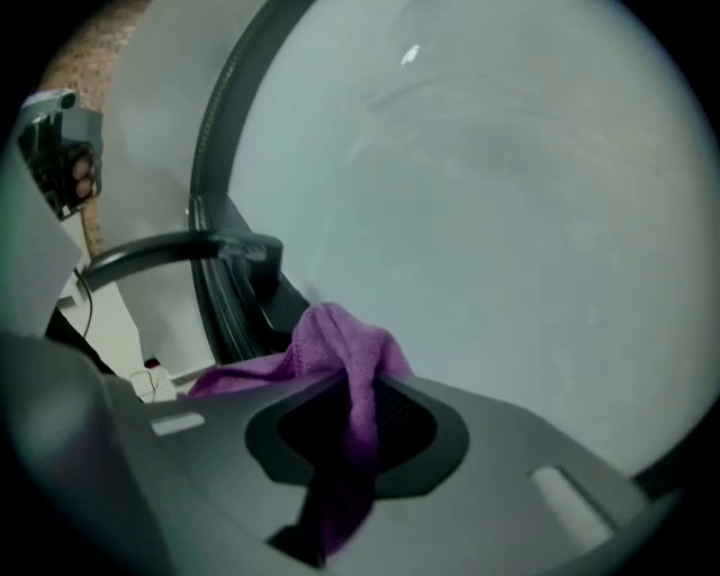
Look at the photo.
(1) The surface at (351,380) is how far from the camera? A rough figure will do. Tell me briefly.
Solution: The camera is 10cm from the surface at (351,380).
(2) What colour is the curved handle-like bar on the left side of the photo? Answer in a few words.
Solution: Black or dark grey
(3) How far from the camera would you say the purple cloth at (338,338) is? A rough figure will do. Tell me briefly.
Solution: Close to 10cm.
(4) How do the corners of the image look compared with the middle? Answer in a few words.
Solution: Dark, with black vignetting
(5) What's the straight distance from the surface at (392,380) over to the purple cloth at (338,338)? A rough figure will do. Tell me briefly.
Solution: It's about 4cm.
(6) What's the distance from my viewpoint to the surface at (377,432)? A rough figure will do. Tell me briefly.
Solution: It's roughly 9cm from the lens.
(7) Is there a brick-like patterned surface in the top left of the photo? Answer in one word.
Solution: Yes
